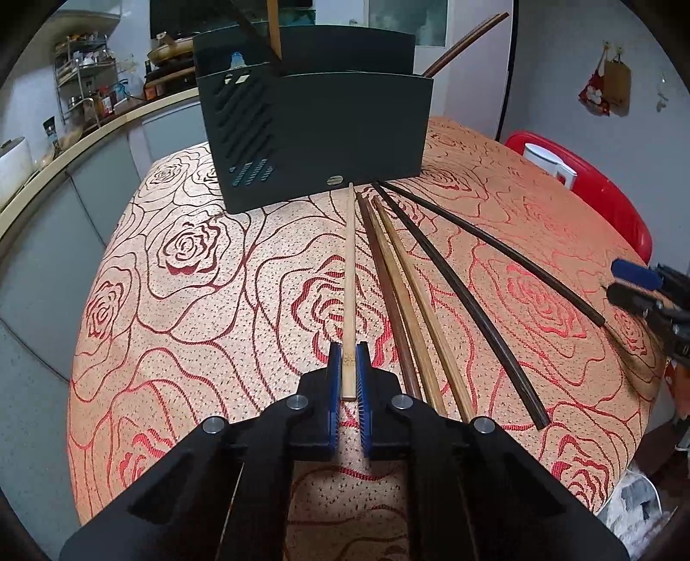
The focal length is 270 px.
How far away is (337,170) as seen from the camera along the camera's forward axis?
9.02 inches

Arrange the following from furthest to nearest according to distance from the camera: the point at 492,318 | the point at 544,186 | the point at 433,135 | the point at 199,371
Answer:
the point at 433,135
the point at 544,186
the point at 492,318
the point at 199,371

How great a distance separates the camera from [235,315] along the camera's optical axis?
0.147m

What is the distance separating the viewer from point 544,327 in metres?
0.140

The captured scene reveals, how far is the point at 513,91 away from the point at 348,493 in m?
2.595

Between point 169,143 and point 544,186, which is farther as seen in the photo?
point 169,143

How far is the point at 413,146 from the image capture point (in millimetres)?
238

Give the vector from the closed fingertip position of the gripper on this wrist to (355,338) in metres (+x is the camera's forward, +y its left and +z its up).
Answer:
(0.005, -0.006, 0.008)

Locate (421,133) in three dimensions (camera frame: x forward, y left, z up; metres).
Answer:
(0.228, -0.077, 0.154)

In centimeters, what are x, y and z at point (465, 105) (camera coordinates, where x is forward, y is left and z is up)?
(76.1, -46.0, 68.6)

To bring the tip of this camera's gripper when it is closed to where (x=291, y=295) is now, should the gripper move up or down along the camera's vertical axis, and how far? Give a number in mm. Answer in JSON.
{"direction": "up", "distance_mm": 29}

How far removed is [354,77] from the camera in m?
0.165

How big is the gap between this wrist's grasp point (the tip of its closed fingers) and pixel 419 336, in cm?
4.2

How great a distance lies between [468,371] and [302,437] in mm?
95

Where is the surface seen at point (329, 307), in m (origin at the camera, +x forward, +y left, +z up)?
(0.151, 0.008, -0.012)

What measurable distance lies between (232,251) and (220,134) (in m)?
0.093

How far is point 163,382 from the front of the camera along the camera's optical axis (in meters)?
0.115

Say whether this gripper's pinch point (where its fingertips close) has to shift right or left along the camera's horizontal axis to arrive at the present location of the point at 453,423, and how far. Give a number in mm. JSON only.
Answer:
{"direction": "right", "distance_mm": 36}

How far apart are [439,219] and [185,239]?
217mm

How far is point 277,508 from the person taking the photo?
0.041 meters

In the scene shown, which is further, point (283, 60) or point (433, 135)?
point (433, 135)

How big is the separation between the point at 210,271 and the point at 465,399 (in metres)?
0.177

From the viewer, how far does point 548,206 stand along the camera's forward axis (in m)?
0.254

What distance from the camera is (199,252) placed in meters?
0.184

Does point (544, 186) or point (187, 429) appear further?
point (544, 186)

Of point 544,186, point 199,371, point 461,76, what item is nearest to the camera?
point 199,371
